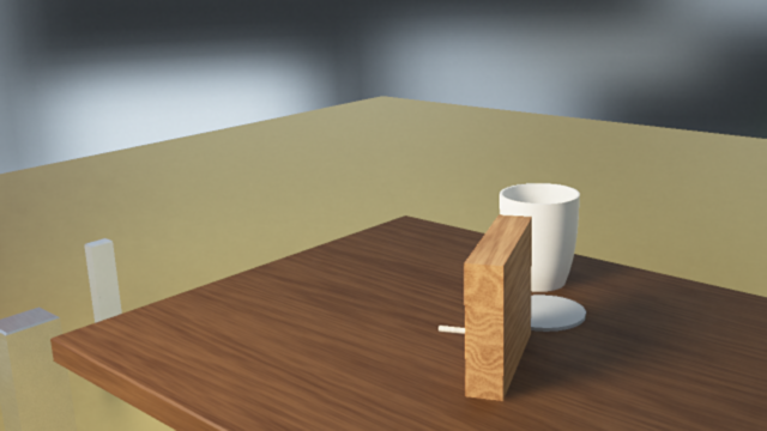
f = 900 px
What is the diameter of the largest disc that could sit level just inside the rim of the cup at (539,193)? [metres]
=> 0.086
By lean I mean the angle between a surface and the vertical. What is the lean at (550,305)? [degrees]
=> 90
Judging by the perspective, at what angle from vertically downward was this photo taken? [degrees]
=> 73
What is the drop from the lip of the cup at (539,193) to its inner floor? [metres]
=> 0.106
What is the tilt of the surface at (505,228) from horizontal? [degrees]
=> 0
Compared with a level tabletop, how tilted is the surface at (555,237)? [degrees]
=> 87
